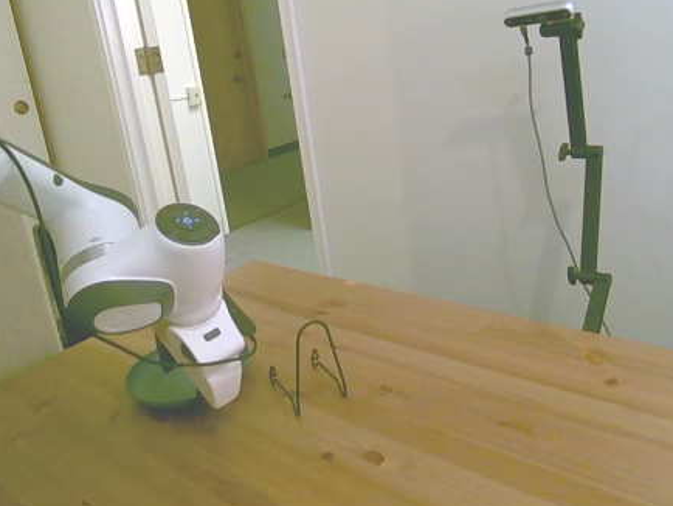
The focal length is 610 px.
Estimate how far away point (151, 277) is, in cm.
64.8
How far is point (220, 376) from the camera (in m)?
0.735
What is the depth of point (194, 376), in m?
0.779
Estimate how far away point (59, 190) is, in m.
0.661
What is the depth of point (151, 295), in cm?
64.4
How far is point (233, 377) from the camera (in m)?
0.750
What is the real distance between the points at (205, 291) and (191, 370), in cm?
15.1
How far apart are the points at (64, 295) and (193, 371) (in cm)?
21.0
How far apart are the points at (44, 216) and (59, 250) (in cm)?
4.2
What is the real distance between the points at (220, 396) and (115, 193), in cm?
28.0
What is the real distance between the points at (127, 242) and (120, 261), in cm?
2.2
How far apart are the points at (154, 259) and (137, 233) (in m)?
0.037
